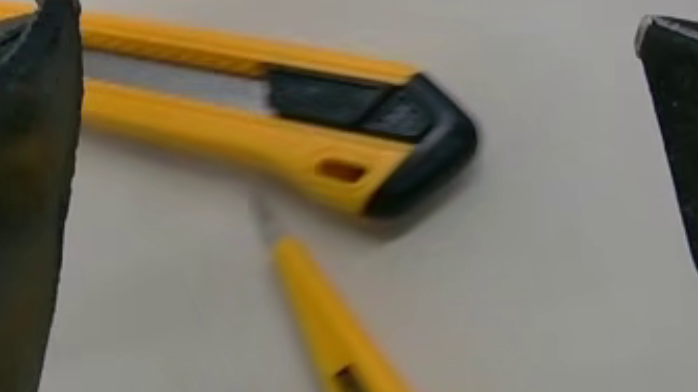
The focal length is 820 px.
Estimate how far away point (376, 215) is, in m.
0.182
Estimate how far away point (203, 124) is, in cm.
19.8
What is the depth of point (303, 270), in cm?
18.1
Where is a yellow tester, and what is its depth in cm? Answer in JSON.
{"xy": [353, 130], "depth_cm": 18.9}
